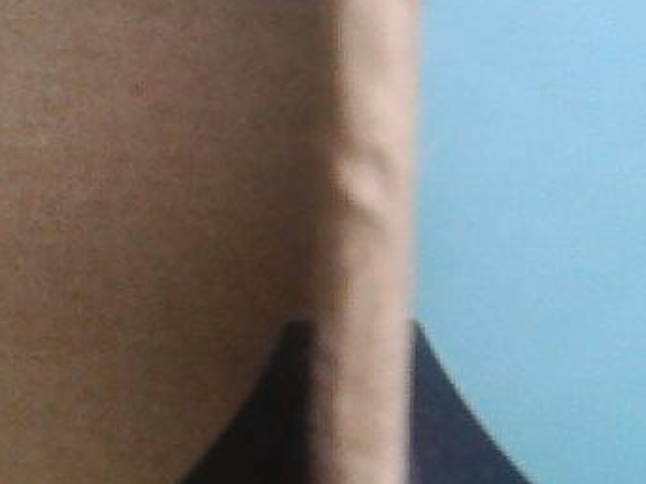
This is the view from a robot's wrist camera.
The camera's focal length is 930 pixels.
The spot at pixel 484,161 appears at a camera distance of two hundred fifty-one millimetres.
In this image, the depth of the spot at pixel 556,345 is roughly two hundred fifty-eight millimetres.
From the look of it, the spot at pixel 624,17 is two hundred forty-nine millimetres from the camera.
The spot at pixel 556,307 and the spot at pixel 624,17 sit about eighty-one millimetres from each other.
From the viewpoint of this photo, the spot at pixel 556,307 is two hundred fifty-seven millimetres away.
Measured from the camera, the spot at pixel 580,212 is two hundred fifty-five millimetres away.
The vector from the spot at pixel 458,142 to the spot at pixel 484,161 has a length of nine millimetres.
